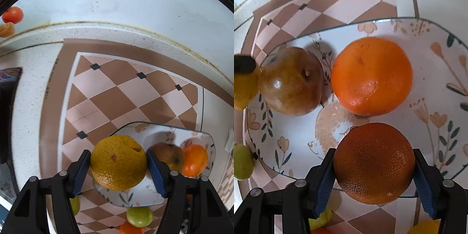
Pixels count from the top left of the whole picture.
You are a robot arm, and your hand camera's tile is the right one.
Input: Give your best guess for how wide the bright orange @ <372, 75> is. In centimeters, please. Format: JSON
Output: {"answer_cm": 5.8}
Input: Judging from the image, how far is the bright orange @ <372, 75> from the brown pear @ <291, 81> (centimeters)? Format: JSON
Output: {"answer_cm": 6.2}
Input: Of the dark orange @ <374, 163> and the brown pear @ <291, 81>, which sits deeper in the scene? Format: JSON
Output: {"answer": "brown pear"}
Input: Find the depth of the bright orange @ <372, 75>. In centimeters, please. Format: JSON
Output: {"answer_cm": 10.1}
